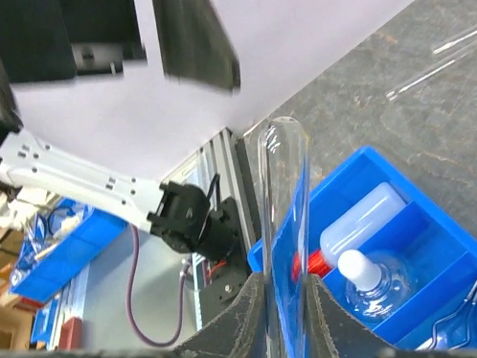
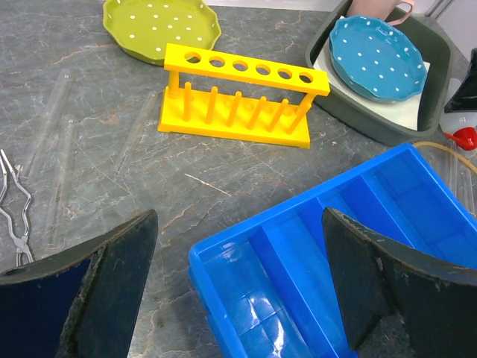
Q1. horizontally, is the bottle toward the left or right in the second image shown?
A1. right

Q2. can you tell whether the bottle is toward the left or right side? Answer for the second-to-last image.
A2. right

